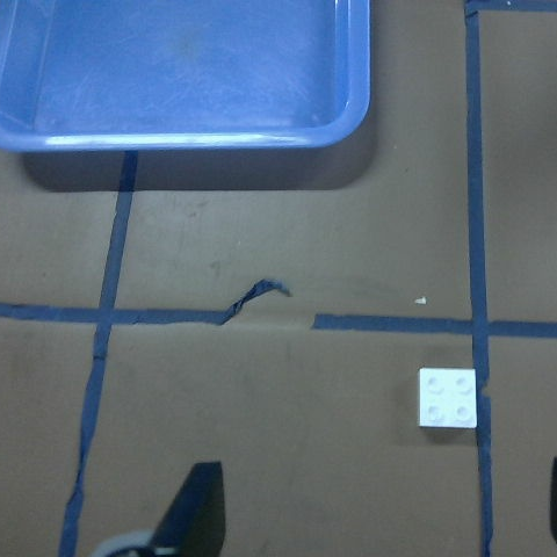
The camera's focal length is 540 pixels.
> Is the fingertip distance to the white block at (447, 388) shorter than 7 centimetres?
Nope.
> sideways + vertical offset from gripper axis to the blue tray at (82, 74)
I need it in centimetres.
Left by 20.5 centimetres and up by 18.0 centimetres.
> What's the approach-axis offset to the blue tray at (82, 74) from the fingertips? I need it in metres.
Around 0.256 metres.
